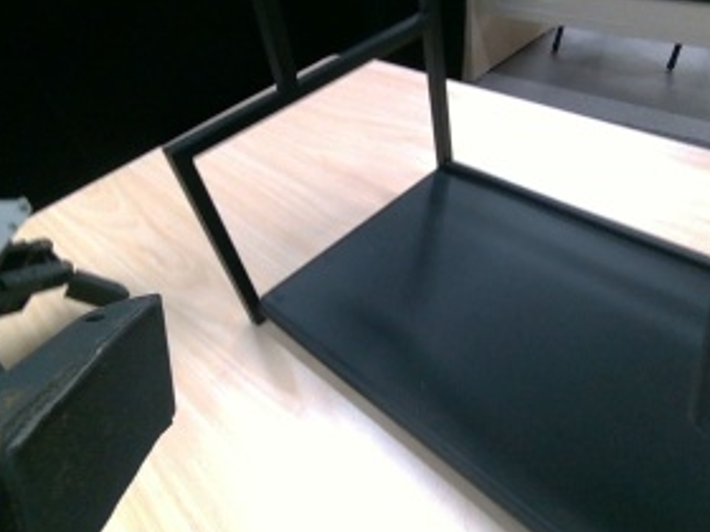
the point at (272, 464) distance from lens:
28.2 cm
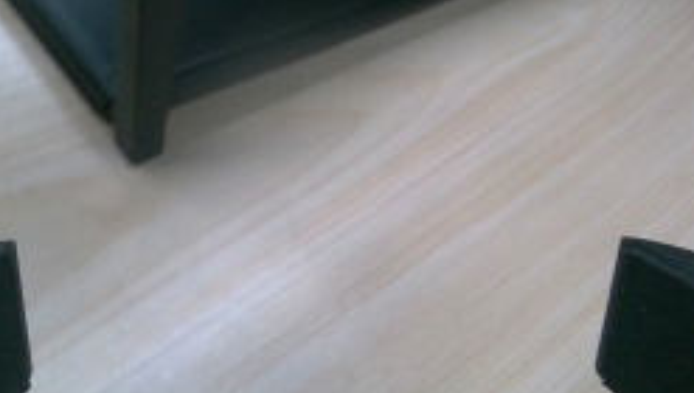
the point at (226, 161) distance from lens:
17.2 cm
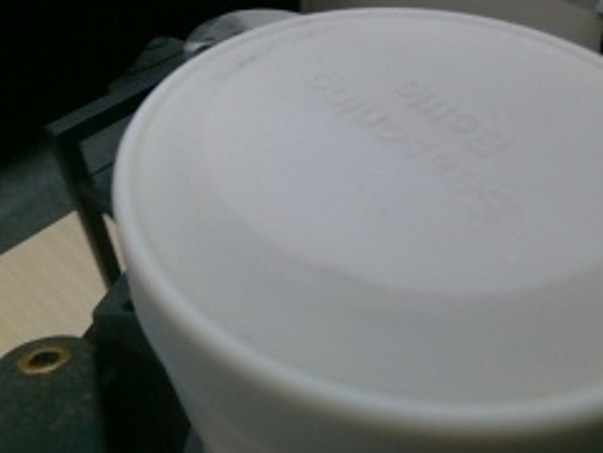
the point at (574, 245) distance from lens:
6.3 cm
